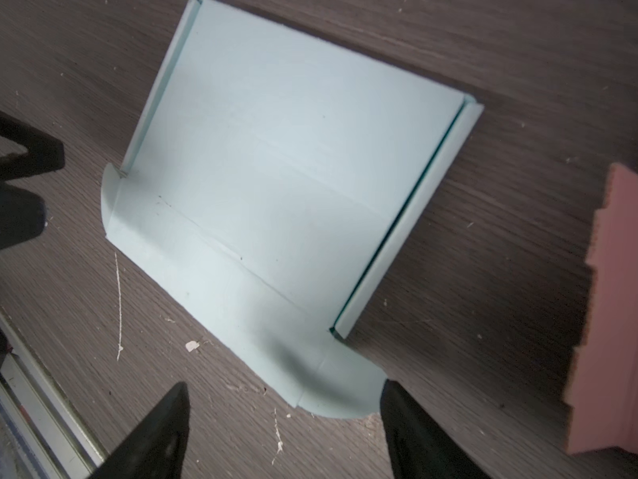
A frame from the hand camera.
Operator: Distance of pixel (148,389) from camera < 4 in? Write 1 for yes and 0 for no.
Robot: 0
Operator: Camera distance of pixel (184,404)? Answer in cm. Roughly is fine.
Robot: ~8 cm.
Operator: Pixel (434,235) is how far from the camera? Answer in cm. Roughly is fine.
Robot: ~15 cm.
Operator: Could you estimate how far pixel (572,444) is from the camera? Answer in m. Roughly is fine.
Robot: ~0.13 m.
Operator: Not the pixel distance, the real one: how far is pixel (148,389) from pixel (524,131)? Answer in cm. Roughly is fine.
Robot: ~27 cm.
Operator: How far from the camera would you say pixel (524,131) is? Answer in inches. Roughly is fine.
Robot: ~6 in.
